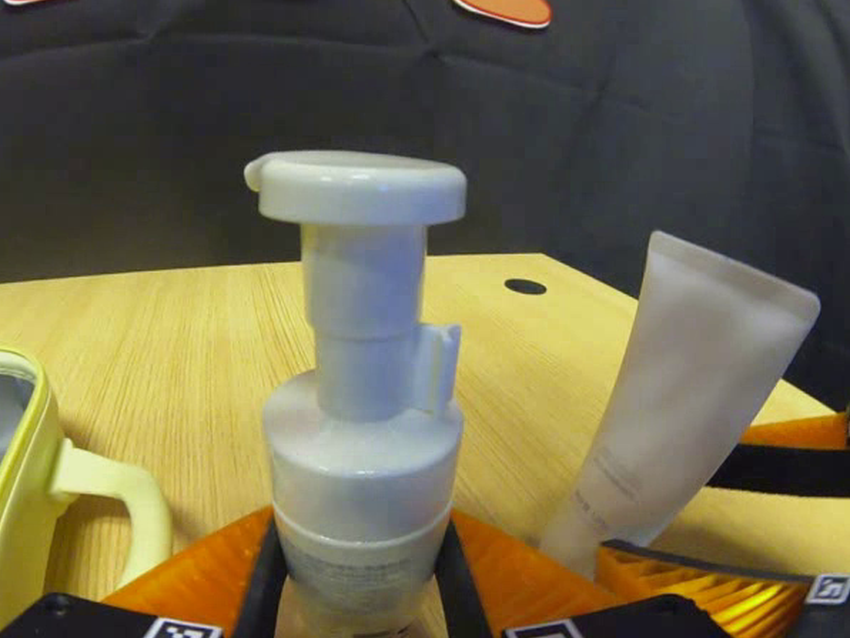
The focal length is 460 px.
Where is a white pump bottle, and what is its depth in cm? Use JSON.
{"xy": [361, 418], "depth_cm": 9.2}
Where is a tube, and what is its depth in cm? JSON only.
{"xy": [723, 323], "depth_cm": 9.4}
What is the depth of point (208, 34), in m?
0.402
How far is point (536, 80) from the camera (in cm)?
51.1
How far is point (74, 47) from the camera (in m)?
0.349
